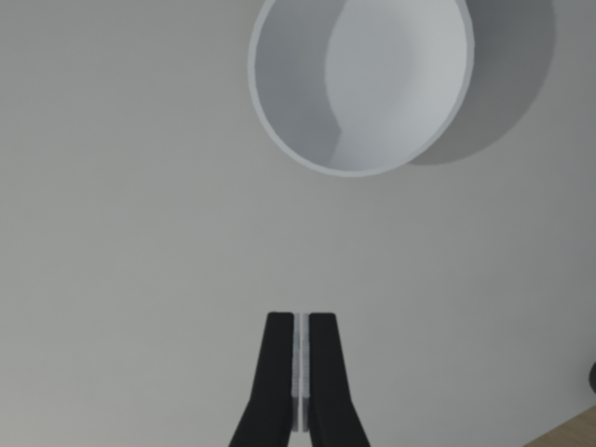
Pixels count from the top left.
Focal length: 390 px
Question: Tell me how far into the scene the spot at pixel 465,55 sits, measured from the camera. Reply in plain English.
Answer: Its depth is about 0.161 m.

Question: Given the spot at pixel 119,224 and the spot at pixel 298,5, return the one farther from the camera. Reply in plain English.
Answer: The spot at pixel 119,224 is deeper.

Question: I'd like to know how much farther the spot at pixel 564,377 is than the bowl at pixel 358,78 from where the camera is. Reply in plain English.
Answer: Something like 0.116 m.

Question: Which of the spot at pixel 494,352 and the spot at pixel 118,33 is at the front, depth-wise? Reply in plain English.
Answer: I'd say the spot at pixel 118,33.

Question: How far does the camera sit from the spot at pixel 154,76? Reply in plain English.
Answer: The spot at pixel 154,76 sits about 0.186 m away.

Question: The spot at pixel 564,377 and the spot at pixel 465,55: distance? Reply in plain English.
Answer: Around 0.265 m, point to point.

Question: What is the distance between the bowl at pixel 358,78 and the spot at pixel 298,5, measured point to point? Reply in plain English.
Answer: Somewhere around 0.041 m.

